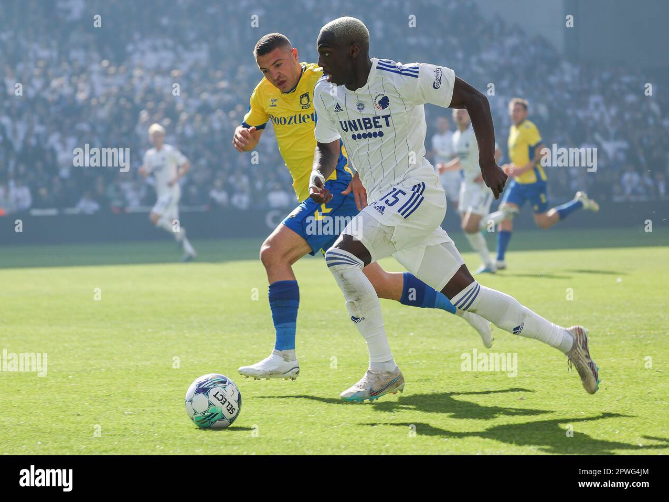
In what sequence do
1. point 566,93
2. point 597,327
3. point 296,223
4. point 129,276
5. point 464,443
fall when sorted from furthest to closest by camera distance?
point 566,93
point 129,276
point 597,327
point 296,223
point 464,443

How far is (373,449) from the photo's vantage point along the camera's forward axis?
428 cm

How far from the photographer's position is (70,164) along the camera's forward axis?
23936 mm

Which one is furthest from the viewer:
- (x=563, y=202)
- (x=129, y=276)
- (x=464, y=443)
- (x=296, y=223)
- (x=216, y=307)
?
(x=563, y=202)

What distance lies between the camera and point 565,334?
528cm

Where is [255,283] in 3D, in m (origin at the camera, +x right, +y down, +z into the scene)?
(-1.10, 0.46, 12.87)

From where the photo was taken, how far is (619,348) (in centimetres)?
717

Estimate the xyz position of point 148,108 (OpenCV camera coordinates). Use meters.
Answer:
(-5.11, -3.89, 25.33)

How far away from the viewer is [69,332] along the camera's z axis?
8.63 m

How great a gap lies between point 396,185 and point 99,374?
2.65 m

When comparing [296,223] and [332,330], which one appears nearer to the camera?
[296,223]

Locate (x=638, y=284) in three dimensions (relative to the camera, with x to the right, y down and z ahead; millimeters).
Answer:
(3845, 428, 11696)

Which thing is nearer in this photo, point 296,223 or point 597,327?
point 296,223

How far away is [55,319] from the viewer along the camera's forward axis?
31.3ft

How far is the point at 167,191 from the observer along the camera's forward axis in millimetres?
18671

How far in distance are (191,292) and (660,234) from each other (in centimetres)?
1536

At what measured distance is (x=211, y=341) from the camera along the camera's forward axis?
7.97 metres

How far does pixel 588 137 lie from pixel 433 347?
22976mm

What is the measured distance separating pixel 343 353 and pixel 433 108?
2122 centimetres

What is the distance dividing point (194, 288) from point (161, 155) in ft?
22.8

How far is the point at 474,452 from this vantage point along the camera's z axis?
13.7ft

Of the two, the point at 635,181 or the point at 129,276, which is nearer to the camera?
the point at 129,276

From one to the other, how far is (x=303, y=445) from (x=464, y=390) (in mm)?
1763
